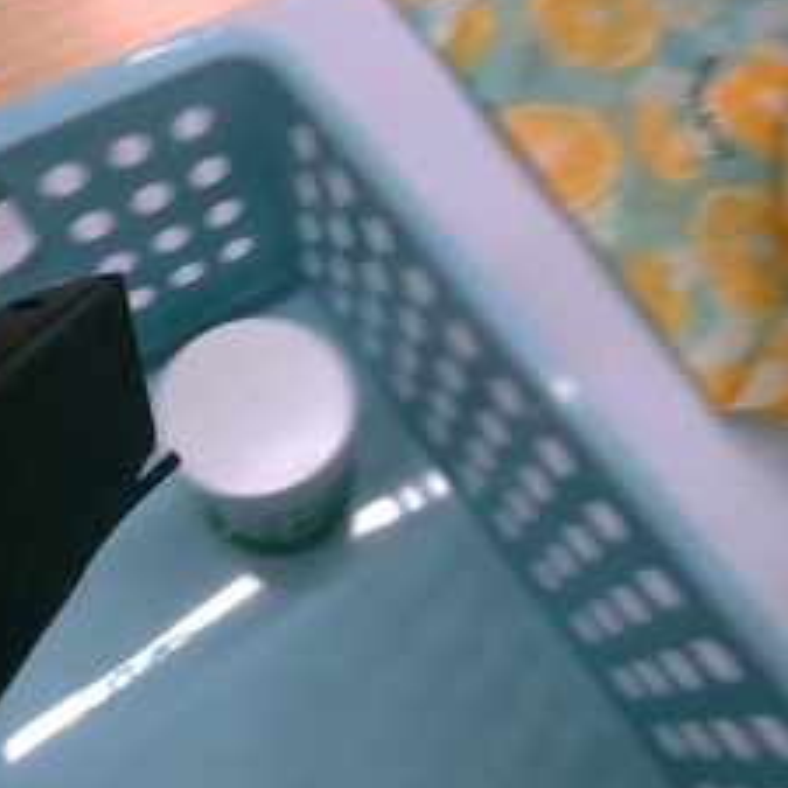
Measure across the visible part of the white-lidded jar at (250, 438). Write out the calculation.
True span ≈ 3.8 cm
Opposite edges: (187, 477), (352, 378)
Span in pixels = √((352 − 187)² + (477 − 378)²) = 192 px
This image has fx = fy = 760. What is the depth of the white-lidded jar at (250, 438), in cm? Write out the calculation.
Distance from the camera = focal length × true span / span in pixels = 760 × 3.8 / 192 = 15.0 cm
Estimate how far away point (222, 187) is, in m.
0.191
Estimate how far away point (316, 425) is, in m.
0.156
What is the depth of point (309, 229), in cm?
19.6
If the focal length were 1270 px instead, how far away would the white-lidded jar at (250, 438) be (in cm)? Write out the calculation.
Distance from the camera = focal length × true span / span in pixels = 1270 × 3.8 / 192 = 25.1 cm
